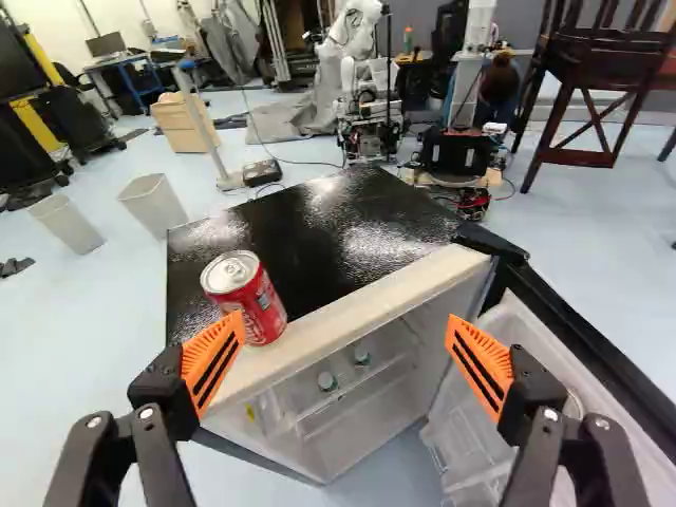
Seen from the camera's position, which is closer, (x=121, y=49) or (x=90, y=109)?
(x=90, y=109)

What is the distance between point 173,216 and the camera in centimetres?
185.8

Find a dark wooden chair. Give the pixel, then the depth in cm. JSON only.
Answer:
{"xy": [604, 66], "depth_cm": 121.3}

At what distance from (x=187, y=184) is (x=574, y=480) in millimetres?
3164

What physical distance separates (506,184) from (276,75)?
209.15 inches

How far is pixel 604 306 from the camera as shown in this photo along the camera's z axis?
1.146 metres

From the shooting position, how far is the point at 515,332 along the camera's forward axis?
0.348 meters

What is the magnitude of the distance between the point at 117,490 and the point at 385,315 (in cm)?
25.9

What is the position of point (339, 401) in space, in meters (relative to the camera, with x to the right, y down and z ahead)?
(-0.027, 0.400, 0.729)

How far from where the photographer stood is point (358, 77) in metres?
2.292

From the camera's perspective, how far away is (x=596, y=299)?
3.875 feet

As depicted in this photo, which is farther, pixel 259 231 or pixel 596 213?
pixel 596 213

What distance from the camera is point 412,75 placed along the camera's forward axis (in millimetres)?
2422

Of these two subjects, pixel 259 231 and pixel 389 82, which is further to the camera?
pixel 389 82

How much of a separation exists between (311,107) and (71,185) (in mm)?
3185

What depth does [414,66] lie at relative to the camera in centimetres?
232.3

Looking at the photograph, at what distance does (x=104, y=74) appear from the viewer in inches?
194.36

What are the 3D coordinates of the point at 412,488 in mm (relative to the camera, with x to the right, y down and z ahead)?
(196, 698, 773)

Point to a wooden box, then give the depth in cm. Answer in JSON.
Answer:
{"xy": [185, 123], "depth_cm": 287.0}

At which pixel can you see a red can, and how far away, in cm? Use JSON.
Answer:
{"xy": [251, 295], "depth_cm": 26.1}
